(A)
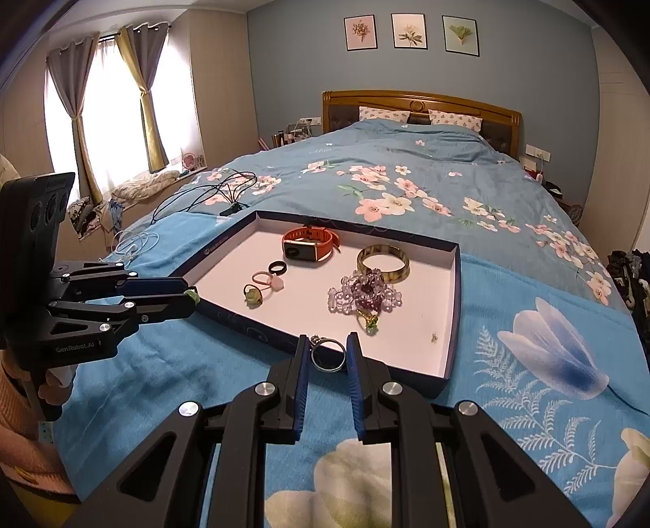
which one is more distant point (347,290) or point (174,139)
Point (174,139).

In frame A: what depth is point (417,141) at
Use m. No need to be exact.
1.39m.

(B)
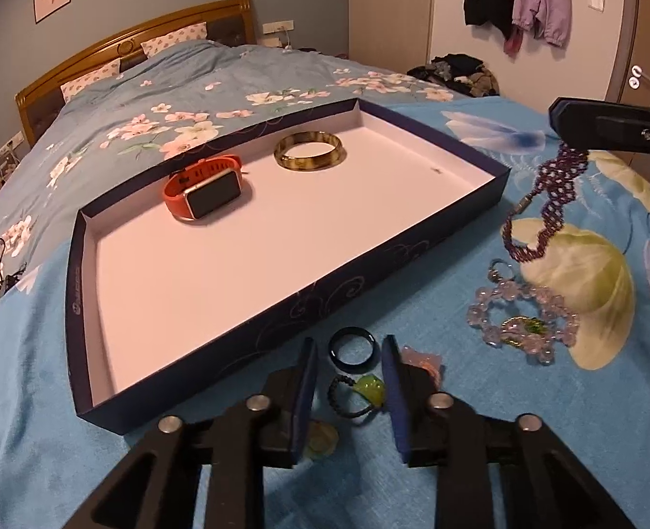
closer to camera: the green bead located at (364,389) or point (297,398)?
Point (297,398).

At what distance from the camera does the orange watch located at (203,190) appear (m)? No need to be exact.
0.19m.

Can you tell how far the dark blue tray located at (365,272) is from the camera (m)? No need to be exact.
0.14m.

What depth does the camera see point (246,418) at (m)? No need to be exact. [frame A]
0.06m.

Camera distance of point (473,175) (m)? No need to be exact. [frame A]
0.90m.

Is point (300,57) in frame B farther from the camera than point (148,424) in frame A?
Yes.

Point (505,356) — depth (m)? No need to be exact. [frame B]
0.12m.

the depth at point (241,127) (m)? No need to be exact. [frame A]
2.30m.

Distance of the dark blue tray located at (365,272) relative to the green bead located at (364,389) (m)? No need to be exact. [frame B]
0.05m.

